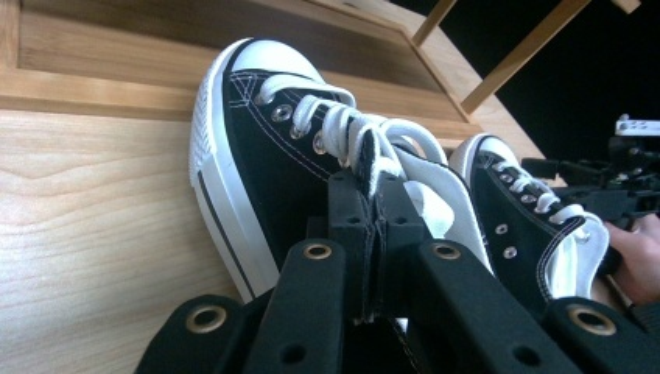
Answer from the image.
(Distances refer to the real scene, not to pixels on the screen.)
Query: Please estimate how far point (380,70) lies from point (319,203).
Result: 305 mm.
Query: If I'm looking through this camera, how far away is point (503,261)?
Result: 231 mm.
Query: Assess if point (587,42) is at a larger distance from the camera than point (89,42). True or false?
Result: True.
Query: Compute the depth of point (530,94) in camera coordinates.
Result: 1097 mm.
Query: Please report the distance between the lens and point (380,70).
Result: 398 mm.
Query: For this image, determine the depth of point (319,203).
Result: 136 mm.
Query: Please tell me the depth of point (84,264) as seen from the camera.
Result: 148 mm.
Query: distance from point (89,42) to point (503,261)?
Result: 308 mm.
